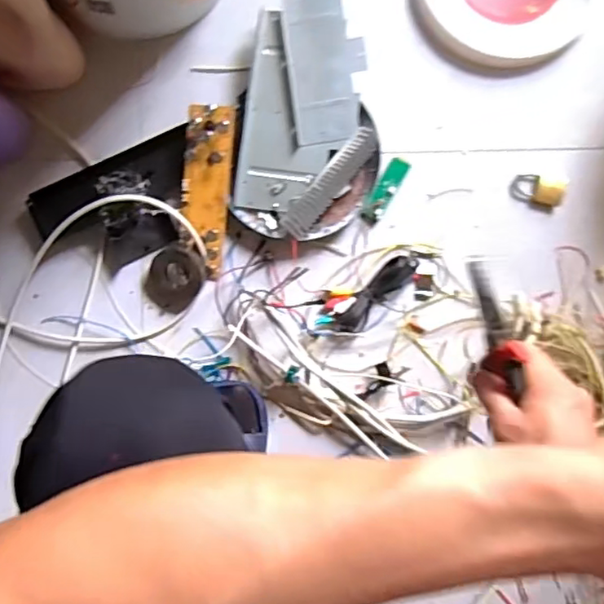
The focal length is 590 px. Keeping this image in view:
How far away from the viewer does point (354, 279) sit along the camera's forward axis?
29.14 inches

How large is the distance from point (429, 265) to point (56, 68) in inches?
19.69

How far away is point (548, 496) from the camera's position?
0.24 meters

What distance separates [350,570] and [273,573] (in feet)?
0.10

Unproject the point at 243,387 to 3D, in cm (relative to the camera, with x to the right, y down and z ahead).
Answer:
(-7.6, 10.2, 71.4)

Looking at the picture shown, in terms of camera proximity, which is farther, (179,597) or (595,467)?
(595,467)

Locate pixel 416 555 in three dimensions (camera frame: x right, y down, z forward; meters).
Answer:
(0.041, 0.096, 0.241)

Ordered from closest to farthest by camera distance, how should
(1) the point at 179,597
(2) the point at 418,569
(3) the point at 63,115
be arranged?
(1) the point at 179,597
(2) the point at 418,569
(3) the point at 63,115

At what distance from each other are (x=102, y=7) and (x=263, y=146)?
24.1 centimetres

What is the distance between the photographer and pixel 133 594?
0.706 feet

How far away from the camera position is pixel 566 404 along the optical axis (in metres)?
0.46

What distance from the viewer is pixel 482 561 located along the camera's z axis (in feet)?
0.81

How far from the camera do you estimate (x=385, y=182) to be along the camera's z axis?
0.74 metres

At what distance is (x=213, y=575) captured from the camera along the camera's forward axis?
223 mm

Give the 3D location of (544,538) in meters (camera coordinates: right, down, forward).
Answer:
(0.089, 0.089, 0.247)

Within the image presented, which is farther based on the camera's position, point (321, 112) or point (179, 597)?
point (321, 112)

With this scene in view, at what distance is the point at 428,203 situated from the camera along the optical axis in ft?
2.49

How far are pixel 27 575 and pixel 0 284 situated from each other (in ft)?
1.86

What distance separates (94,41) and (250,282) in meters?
0.35

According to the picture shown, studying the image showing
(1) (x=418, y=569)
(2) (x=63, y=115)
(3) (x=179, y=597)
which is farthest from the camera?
(2) (x=63, y=115)

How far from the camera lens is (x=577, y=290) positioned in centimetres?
77.5

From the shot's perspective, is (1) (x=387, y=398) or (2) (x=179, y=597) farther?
(1) (x=387, y=398)

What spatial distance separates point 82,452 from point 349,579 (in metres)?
0.13
